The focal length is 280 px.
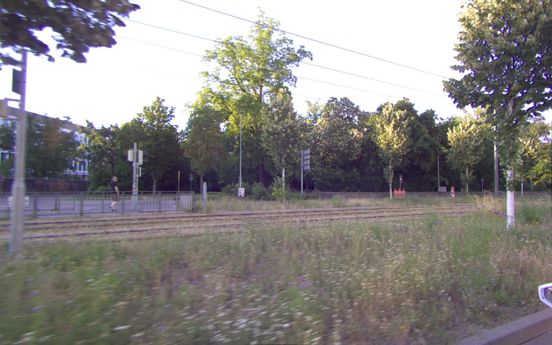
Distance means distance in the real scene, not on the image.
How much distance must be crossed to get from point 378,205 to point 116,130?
3366 centimetres

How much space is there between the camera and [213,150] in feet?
94.2

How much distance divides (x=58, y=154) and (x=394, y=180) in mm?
52822

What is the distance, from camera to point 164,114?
35216 millimetres

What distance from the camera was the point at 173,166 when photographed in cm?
4307

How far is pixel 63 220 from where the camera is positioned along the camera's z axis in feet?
32.5

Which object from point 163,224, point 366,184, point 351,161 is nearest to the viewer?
point 163,224

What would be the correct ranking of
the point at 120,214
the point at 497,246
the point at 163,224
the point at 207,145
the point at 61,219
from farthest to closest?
1. the point at 207,145
2. the point at 120,214
3. the point at 61,219
4. the point at 163,224
5. the point at 497,246

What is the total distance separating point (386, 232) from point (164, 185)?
41323 mm

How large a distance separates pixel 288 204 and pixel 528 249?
12.2 m

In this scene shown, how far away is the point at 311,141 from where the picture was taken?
107ft

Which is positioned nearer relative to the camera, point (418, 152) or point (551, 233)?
point (551, 233)

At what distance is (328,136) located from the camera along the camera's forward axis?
34.2m

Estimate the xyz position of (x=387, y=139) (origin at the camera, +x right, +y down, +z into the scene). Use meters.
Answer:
(8.64, -2.64, 22.40)

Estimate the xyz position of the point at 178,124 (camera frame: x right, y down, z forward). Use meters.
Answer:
(-12.31, -5.94, 34.86)

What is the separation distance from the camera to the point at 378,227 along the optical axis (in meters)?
7.28

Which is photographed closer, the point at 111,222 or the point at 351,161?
the point at 111,222

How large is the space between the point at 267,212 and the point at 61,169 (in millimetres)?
48666

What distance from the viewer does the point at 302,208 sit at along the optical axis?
14861 millimetres

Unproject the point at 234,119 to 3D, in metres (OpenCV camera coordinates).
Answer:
(-4.81, -5.89, 31.28)

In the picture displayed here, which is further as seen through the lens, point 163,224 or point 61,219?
point 61,219

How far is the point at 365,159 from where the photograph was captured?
1642 inches

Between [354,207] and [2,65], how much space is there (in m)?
15.2
